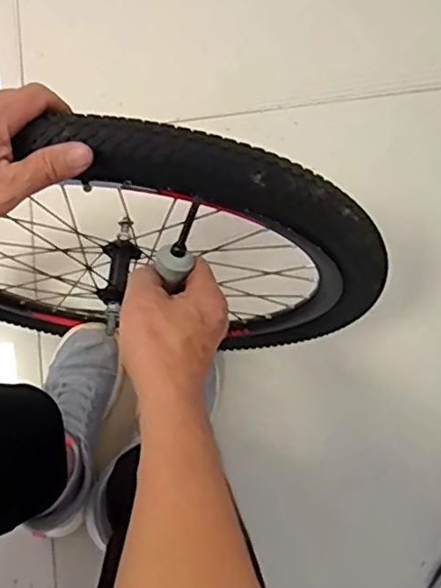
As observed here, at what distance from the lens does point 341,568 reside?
2.887 ft

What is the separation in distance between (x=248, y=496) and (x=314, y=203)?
0.601 m

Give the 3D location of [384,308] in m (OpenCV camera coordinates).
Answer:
(0.239, 0.014, 0.940)

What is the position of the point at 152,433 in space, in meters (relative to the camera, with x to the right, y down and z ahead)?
(-0.045, 0.086, 0.391)

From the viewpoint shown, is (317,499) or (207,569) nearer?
(207,569)

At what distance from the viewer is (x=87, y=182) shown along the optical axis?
0.430m

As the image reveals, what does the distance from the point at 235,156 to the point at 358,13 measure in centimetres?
71.2

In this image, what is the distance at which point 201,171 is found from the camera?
1.347 feet

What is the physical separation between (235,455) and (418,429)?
0.862ft

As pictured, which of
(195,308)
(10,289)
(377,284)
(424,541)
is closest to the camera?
(195,308)

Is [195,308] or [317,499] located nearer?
[195,308]

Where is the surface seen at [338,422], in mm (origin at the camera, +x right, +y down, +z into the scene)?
(166, 180, 936)

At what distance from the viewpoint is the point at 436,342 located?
913mm

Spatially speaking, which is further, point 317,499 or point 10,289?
point 317,499

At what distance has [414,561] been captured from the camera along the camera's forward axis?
2.855ft

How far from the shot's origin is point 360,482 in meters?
0.911

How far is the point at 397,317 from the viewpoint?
930 mm

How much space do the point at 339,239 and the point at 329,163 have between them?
48.5 centimetres

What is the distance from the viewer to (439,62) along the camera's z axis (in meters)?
0.961

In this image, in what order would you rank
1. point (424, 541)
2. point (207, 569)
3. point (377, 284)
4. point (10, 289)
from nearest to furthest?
1. point (207, 569)
2. point (377, 284)
3. point (10, 289)
4. point (424, 541)

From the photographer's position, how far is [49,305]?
2.628 ft

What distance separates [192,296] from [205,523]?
0.532 feet

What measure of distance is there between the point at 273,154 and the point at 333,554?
642 millimetres
